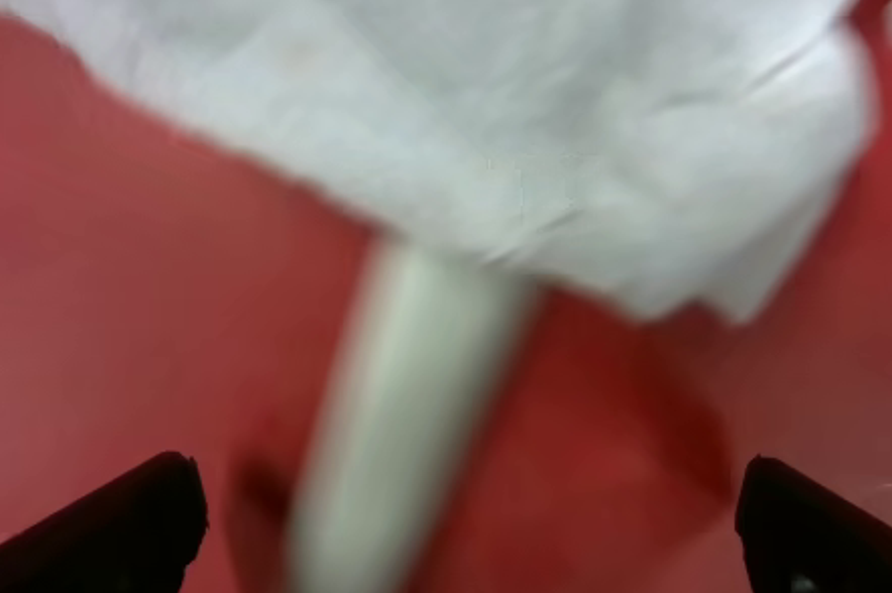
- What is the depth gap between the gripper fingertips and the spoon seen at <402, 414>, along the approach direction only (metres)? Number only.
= 0.01
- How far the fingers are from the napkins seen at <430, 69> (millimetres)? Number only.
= 60
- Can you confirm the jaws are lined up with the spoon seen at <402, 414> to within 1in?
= yes
